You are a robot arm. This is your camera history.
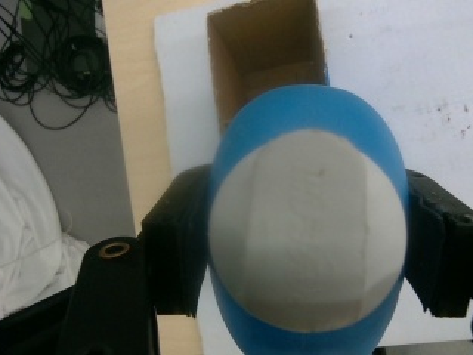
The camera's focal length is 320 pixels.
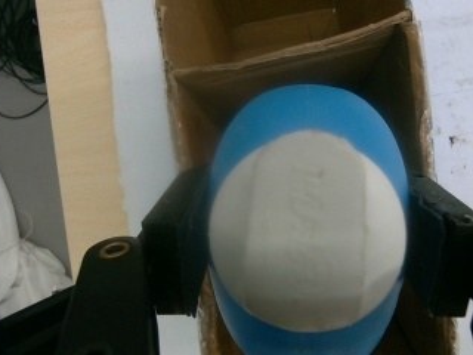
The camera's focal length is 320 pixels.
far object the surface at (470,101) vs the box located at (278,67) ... the surface at (470,101)
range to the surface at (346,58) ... 13.3 cm
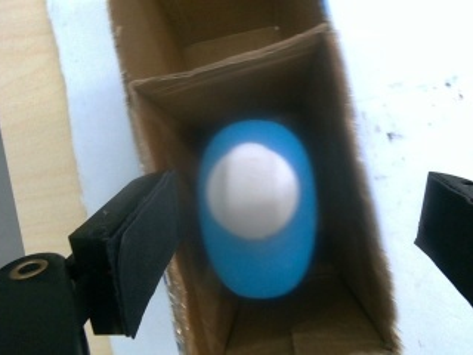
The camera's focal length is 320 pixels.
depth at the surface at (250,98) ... 19.3 cm
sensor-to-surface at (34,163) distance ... 34.2 cm
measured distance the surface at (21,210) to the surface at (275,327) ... 28.6 cm
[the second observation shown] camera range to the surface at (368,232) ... 6.5 cm
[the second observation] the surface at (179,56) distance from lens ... 14.4 cm
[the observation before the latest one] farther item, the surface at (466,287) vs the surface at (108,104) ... the surface at (108,104)
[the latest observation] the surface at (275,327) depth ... 20.1 cm
